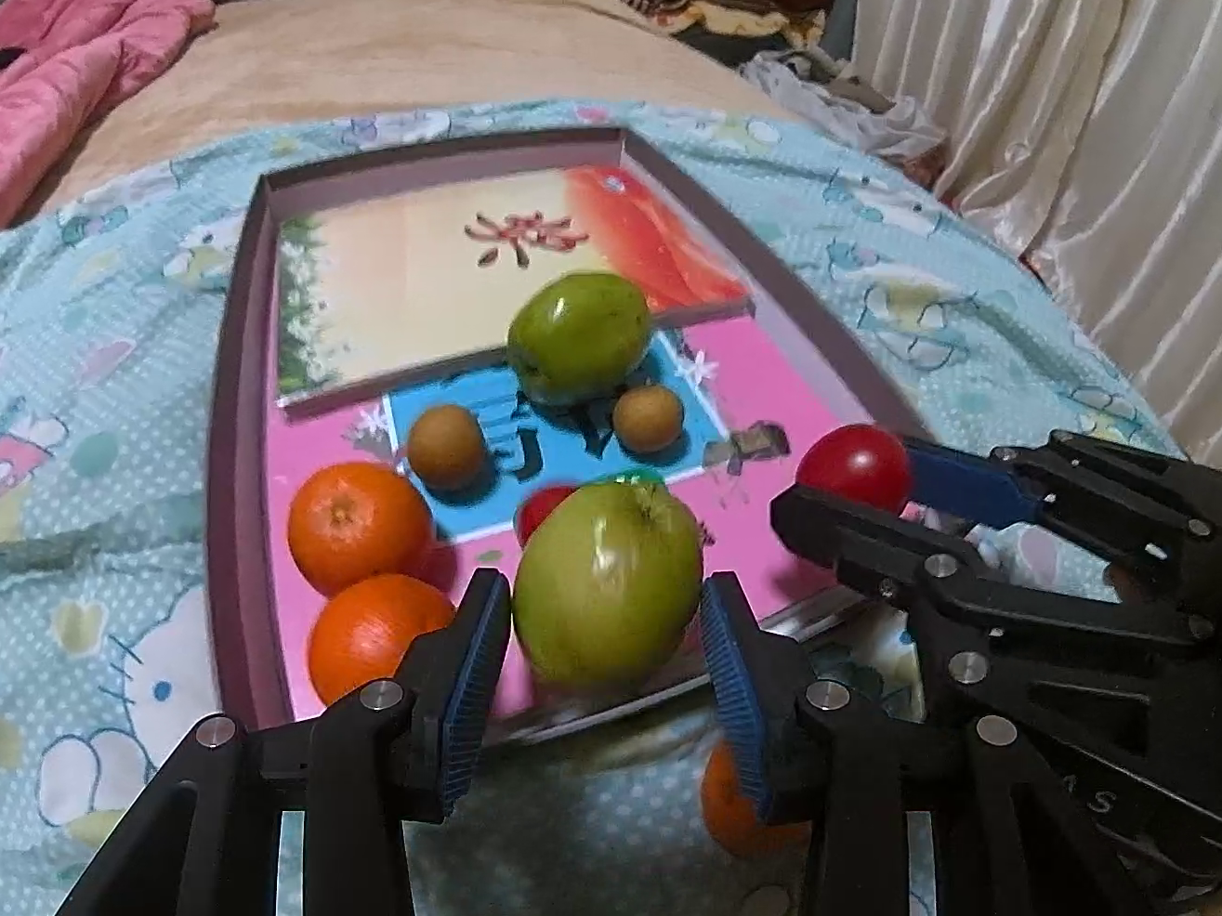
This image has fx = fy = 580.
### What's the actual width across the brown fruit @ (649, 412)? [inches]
0.9 inches.

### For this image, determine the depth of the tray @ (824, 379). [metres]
0.223 metres.

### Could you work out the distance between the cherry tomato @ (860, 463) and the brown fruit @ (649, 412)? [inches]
2.9 inches.

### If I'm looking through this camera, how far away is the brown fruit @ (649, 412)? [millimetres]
187 millimetres.

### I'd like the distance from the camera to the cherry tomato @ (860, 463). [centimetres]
13.3 centimetres.

